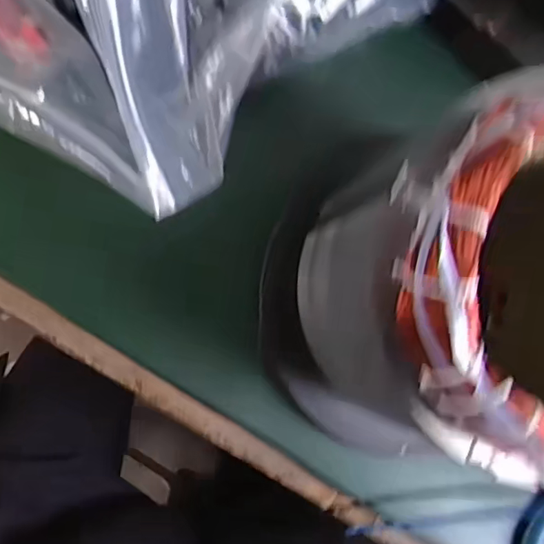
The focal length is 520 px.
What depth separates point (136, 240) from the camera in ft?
1.514

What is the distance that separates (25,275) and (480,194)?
407 millimetres

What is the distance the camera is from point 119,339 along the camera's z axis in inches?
18.10

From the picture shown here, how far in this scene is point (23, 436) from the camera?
0.448m

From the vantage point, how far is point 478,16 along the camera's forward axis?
1.101 feet

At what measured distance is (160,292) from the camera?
458 mm

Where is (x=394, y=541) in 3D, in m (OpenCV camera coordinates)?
(0.083, 0.189, 0.355)

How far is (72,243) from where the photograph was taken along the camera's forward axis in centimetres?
46.3

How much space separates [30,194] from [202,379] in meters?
0.221

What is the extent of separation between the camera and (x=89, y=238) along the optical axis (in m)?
0.463

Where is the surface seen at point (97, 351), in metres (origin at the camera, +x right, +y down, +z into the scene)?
(-0.108, 0.050, 0.310)

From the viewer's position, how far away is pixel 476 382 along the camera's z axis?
0.169 metres

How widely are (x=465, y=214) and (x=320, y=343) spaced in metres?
0.137

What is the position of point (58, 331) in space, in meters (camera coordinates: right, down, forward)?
(-0.130, 0.038, 0.306)

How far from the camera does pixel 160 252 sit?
17.97 inches
